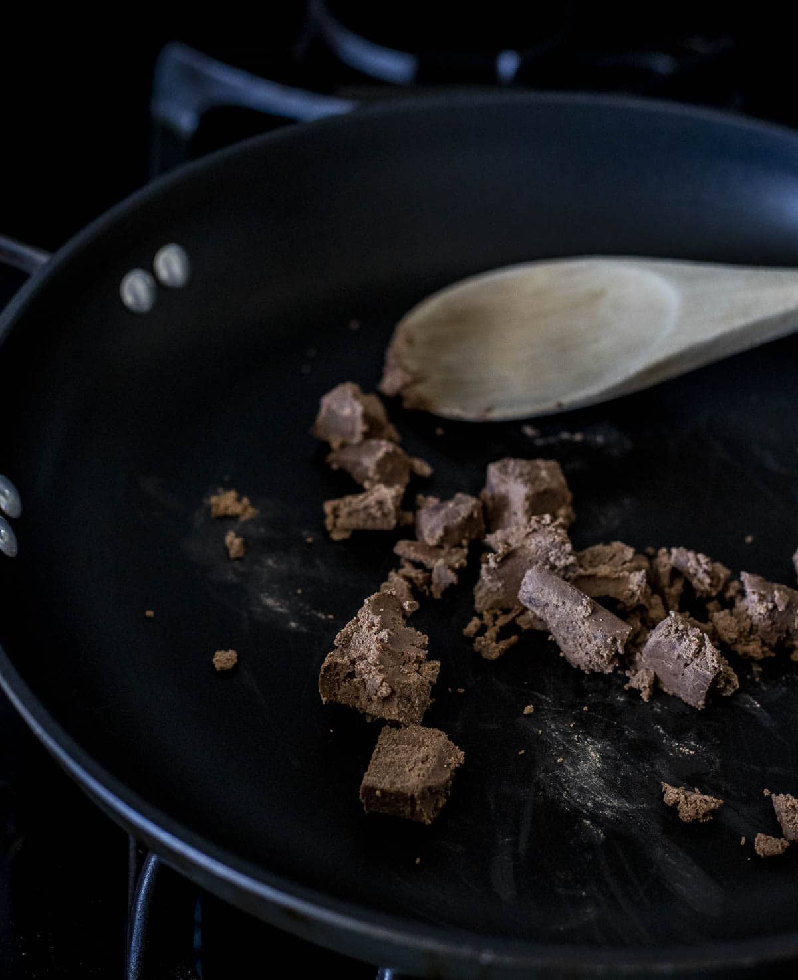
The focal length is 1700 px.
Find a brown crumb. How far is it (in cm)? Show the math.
Location: (690, 802)
Edges: (663, 793), (713, 812)
Span in pixels = √((713 - 663)² + (812 - 793)²) = 53 px
Actual span ≈ 1.2 cm
Distance from the camera = focal length × actual span / span in pixels = 1700 × 1.2 / 53 = 38.5 cm
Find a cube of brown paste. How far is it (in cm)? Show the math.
Location: (380, 664)
Edges: (370, 596), (389, 720)
Span in pixels = √((389 - 370)² + (720 - 596)²) = 125 px
Actual span ≈ 2.9 cm
Distance from the camera = focal length × actual span / span in pixels = 1700 × 2.9 / 125 = 39.4 cm
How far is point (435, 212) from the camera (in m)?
0.518
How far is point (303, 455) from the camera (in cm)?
45.4
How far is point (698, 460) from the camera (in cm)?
45.6
